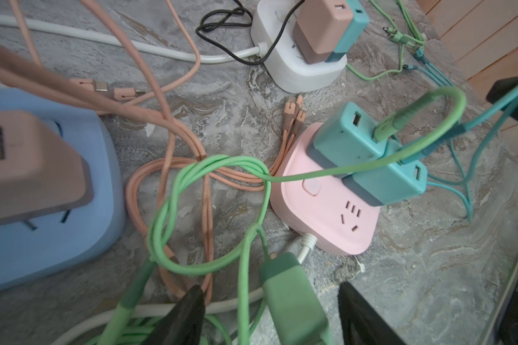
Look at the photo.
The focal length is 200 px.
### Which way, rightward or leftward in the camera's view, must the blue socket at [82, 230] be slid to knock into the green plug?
Rightward

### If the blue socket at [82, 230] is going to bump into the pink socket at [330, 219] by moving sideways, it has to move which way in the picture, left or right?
Right

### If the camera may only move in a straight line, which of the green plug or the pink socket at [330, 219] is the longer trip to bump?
The pink socket

